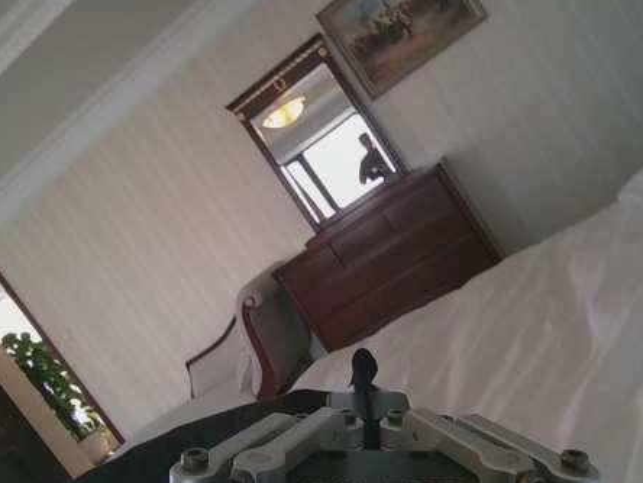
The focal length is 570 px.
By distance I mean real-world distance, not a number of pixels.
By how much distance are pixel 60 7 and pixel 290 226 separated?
178.5 centimetres

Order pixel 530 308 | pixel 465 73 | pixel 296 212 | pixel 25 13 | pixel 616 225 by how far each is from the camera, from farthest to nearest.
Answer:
pixel 296 212, pixel 465 73, pixel 25 13, pixel 616 225, pixel 530 308

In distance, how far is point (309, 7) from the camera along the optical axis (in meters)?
3.483

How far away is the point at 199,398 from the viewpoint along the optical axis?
157.06 inches

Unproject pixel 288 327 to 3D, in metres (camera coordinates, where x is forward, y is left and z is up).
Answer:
(3.513, 0.200, -0.534)

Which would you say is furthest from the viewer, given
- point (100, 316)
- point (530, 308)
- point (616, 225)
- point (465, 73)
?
point (100, 316)

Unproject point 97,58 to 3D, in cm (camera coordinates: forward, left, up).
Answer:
(347.0, 133.4, 108.8)

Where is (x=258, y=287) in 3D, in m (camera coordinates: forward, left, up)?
(3.208, 0.353, -0.265)

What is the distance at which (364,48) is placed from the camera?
3441mm

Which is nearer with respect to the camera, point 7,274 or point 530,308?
point 530,308

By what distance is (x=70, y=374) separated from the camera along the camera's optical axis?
4.522 m

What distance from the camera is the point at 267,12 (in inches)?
139.68

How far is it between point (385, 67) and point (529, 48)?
2.695ft

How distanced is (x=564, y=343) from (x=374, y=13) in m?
2.886

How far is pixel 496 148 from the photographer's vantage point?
3.398 meters

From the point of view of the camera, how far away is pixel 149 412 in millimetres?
4409

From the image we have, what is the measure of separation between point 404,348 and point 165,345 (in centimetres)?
322.2

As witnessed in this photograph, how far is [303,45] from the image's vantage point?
136.25 inches

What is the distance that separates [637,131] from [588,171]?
13.18 inches

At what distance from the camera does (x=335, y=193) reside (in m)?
3.658

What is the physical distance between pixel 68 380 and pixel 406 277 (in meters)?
3.221

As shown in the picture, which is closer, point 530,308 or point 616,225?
point 530,308

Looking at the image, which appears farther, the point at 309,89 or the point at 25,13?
the point at 309,89
